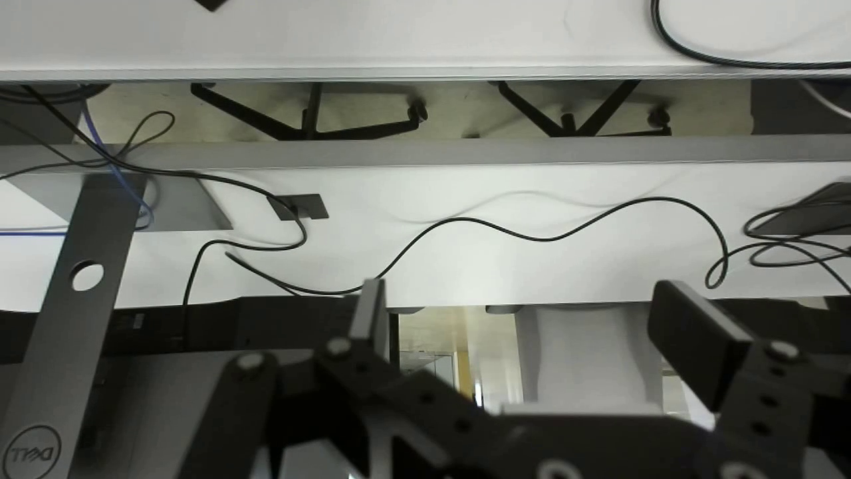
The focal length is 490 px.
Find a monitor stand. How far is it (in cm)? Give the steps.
Location: (74, 332)
Opposite edges: (36, 318), (105, 337)
Span in the image = sqrt((105 - 36)^2 + (337 - 318)^2) = 72 px
Physical span: about 8.4 cm
Distance = focal length * physical span / span in the image = 490 * 8.4 / 72 = 57.2 cm
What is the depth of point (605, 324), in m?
1.49
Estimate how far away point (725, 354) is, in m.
0.13
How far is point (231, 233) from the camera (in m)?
0.79
